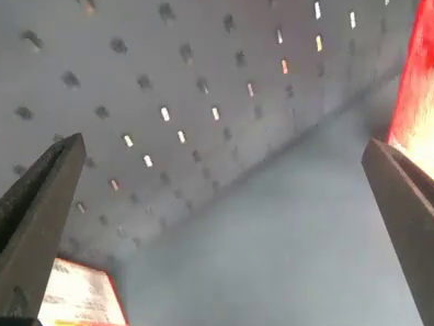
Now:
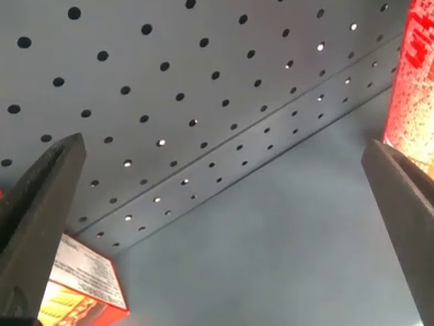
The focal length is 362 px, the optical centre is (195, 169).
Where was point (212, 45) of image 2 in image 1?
[195, 52]
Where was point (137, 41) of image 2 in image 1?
[111, 56]
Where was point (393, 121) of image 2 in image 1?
[401, 121]
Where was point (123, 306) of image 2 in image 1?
[122, 323]
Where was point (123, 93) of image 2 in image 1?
[101, 113]
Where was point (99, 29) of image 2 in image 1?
[64, 48]
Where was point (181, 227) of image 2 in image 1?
[178, 236]
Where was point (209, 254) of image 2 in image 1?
[209, 263]
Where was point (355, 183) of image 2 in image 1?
[359, 182]
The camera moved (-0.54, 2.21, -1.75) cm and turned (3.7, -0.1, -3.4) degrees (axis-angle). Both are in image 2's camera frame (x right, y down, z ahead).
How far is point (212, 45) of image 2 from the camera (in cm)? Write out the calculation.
Same point in image 1: (195, 52)
Lens distortion: small
Without the rotation = (195, 52) rotated by (-3.7, 0.1, 3.4) degrees = (202, 78)
Disparity in y = 78 - 45 = 33 px
Pixels from centre = 78 - 169 = -91 px
Depth = (focal length × move down - pixels from centre × move ahead) / disparity = (362 × 2.21 - (-91) × (-1.75)) / 33 = (800.02 - 159.25) / 33 = 640.77 / 33 = 19.4 cm
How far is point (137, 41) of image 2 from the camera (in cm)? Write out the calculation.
Same point in image 1: (111, 56)
Lens distortion: small
Without the rotation = (111, 56) rotated by (-3.7, 0.1, 3.4) degrees = (119, 77)
Disparity in y = 77 - 41 = 36 px
Pixels from centre = 77 - 169 = -92 px
Depth = (focal length × move down - pixels from centre × move ahead) / disparity = (362 × 2.21 - (-92) × (-1.75)) / 36 = (800.02 - 161) / 36 = 639.02 / 36 = 17.8 cm
